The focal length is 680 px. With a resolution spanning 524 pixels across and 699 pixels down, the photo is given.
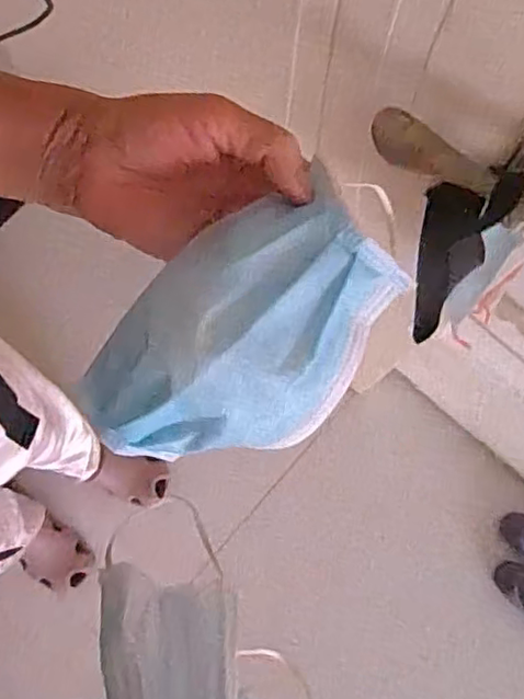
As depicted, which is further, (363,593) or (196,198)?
(363,593)

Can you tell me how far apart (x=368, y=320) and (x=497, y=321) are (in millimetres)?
659

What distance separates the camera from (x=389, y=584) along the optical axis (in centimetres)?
132.2

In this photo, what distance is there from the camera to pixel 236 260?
0.942 feet

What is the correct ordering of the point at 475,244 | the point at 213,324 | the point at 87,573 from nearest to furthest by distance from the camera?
the point at 213,324
the point at 475,244
the point at 87,573

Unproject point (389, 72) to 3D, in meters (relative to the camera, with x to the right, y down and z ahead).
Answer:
(0.100, -0.219, 0.530)

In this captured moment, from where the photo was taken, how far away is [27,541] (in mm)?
1210

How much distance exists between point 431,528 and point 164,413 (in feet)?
3.76

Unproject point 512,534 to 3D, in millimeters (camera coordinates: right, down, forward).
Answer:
(466, 342, 1295)

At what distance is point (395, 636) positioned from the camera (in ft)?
4.22

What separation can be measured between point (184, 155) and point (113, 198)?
4.1 centimetres

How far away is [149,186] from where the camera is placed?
30.9cm

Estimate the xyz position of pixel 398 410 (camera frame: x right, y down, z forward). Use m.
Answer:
(0.273, 0.119, 1.380)

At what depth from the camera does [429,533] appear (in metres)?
1.34

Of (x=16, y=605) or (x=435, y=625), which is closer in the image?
(x=16, y=605)

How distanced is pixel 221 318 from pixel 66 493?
3.562 ft

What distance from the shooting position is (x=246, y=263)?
0.28 meters

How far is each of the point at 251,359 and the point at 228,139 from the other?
0.10m

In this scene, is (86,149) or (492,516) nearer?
(86,149)

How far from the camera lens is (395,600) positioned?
4.305 feet

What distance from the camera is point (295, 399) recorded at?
0.30 metres

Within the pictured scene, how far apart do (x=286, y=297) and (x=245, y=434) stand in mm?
66

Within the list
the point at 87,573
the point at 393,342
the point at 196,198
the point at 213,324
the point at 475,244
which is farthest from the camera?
the point at 87,573
